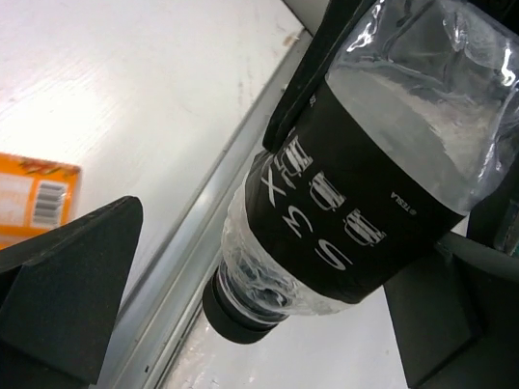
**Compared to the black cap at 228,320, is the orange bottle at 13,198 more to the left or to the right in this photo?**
left

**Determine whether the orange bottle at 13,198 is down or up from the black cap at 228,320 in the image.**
up

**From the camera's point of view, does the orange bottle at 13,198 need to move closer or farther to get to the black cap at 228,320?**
closer

